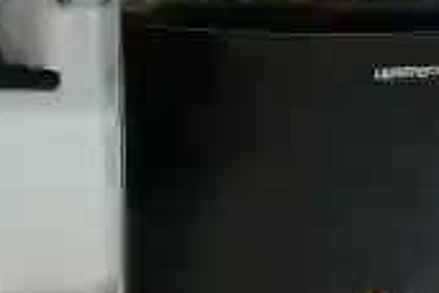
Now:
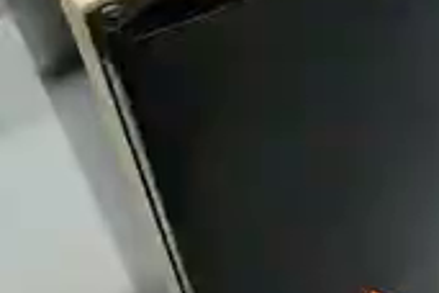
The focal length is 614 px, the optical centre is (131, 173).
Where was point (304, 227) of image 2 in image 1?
[245, 260]
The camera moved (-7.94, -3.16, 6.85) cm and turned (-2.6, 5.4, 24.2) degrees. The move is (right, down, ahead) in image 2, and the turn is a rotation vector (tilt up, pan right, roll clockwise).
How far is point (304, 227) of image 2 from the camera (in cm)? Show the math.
In image 1: (245, 260)
Lens distortion: small
Corrected for the turn = (245, 260) rotated by (2.6, -5.4, -24.2) degrees = (207, 190)
Parallax in x = 207 - 304 = -97 px
Pixels from centre = 207 - 131 = 76 px
Depth = (focal length * move right - pixels from centre * move ahead) / parallax = (614 * (-7.94) - 76 * 6.85) / (-97) = (-4875.16 - 520.6) / (-97) = -5395.76 / (-97) = 55.6 cm
